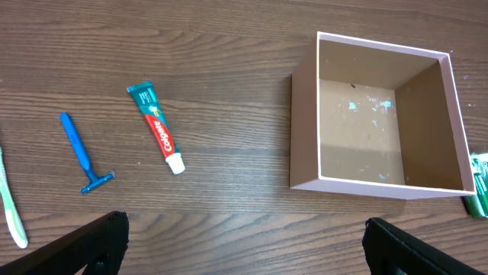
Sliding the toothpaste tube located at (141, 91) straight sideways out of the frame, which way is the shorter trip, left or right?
Left.
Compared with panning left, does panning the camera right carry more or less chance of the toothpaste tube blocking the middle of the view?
Less.
